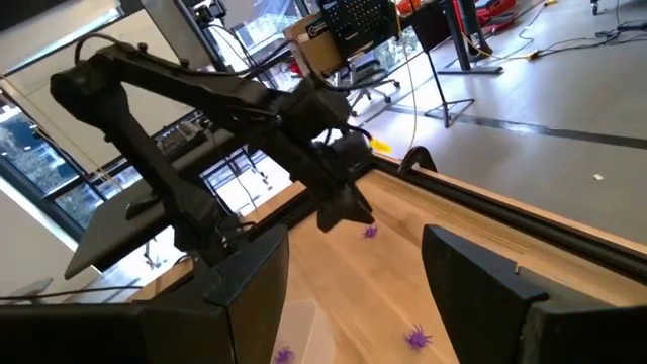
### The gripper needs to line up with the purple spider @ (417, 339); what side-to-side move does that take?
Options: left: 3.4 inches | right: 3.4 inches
right: 3.4 inches

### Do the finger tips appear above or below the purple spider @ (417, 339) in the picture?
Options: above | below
above

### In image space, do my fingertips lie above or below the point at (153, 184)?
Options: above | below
below

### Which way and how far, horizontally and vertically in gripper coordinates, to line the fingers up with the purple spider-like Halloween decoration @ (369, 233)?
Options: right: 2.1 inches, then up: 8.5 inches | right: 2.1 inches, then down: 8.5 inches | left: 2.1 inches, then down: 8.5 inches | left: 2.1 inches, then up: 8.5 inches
right: 2.1 inches, then down: 8.5 inches

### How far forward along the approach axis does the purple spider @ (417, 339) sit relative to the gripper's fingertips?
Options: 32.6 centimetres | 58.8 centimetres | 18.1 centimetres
18.1 centimetres

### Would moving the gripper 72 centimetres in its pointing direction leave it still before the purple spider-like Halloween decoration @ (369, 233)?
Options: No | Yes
No

